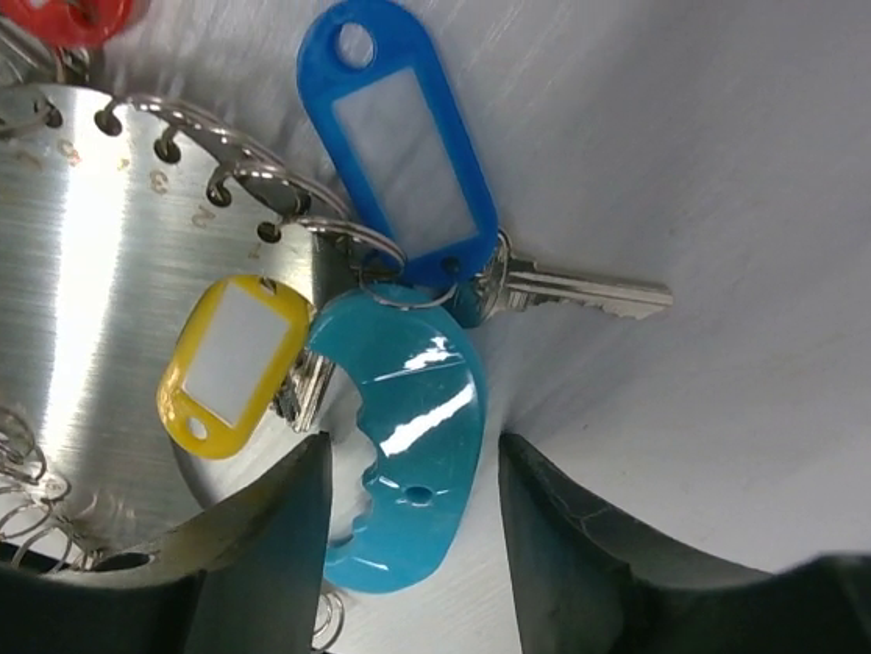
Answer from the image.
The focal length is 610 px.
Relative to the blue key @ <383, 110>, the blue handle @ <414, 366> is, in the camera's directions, 0.5cm to the right, 4.1cm down and 2.0cm forward.
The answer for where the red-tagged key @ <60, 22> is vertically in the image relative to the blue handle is up.
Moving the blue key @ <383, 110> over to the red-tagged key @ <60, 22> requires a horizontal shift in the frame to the left.
